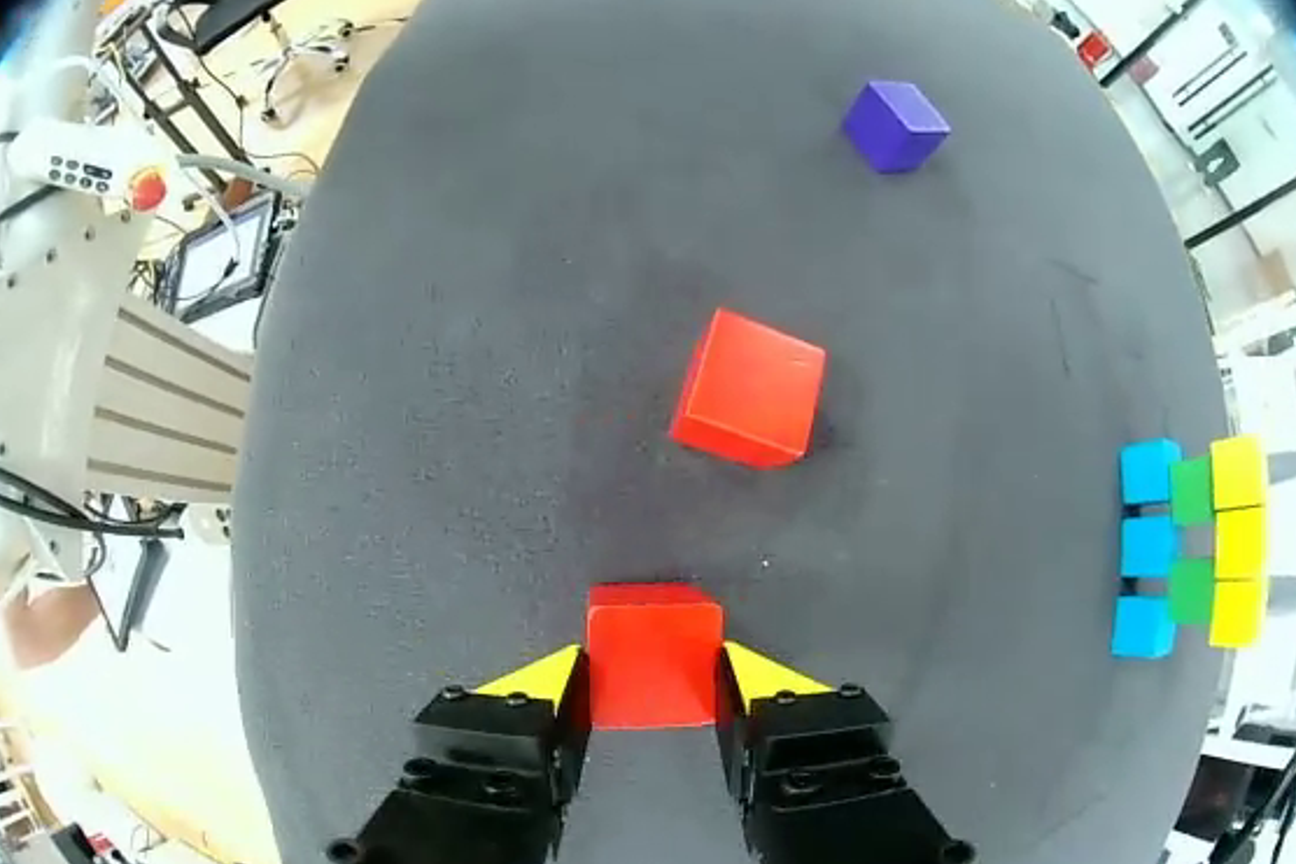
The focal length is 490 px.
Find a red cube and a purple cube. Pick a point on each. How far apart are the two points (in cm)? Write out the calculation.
Red cube: at (751, 390), depth ≈ 11.1 cm
Purple cube: at (896, 126), depth ≈ 14.1 cm
Gap across the image ≈ 13.4 cm
Depth gap = 14.1 - 11.1 = 3.0 cm
Total distance = √(gap across the image² + depth gap²) = √(13.4² + 3.0²) = 13.7 cm
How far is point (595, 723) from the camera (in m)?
0.098
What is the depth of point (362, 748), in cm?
11.3
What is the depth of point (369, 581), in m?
0.121
